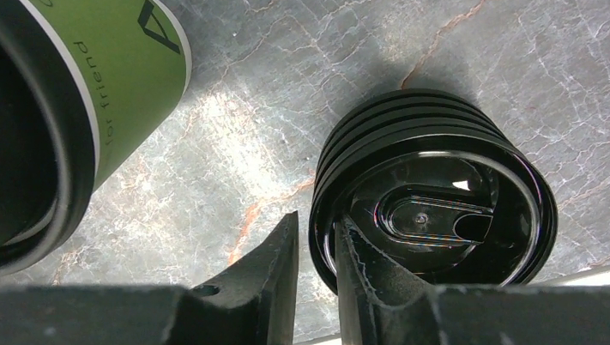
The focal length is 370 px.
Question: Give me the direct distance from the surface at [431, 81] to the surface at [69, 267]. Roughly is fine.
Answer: It's about 0.25 m.

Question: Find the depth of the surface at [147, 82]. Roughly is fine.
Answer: Maybe 0.13 m.

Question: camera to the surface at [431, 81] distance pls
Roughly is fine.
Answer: I'd estimate 0.18 m.

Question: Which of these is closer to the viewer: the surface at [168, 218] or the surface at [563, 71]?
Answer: It's the surface at [563, 71].

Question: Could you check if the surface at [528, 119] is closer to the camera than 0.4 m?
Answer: Yes

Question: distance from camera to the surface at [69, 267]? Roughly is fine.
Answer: 0.25 m.

